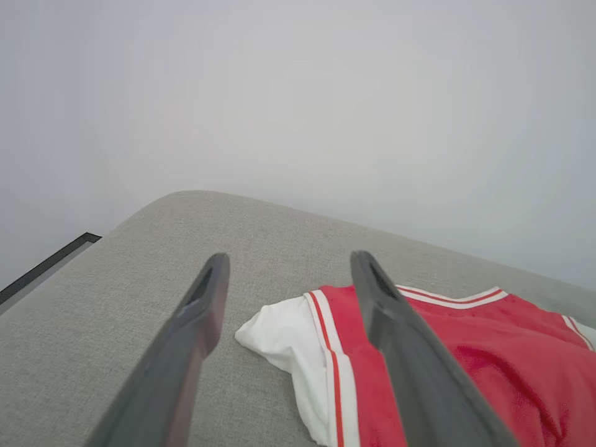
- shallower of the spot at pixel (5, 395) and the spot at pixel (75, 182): spot at pixel (5, 395)
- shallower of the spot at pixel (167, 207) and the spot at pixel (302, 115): spot at pixel (167, 207)
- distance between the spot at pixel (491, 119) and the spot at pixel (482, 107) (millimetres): 26
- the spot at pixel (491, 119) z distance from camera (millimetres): 485
